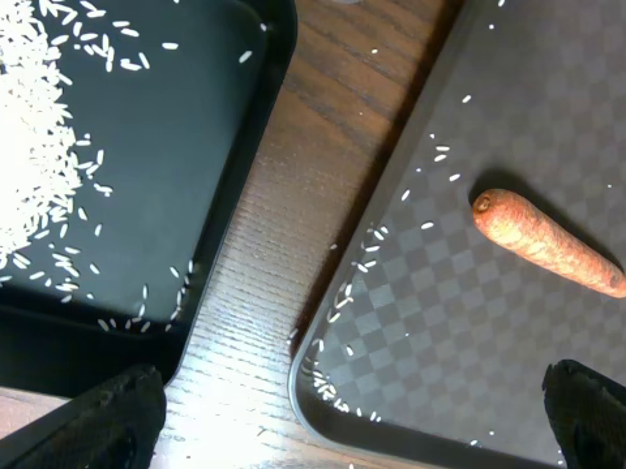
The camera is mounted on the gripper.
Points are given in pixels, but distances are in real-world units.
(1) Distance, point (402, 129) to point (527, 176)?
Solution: 0.077 m.
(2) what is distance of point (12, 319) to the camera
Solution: 0.206 m.
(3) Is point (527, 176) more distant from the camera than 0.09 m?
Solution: Yes.
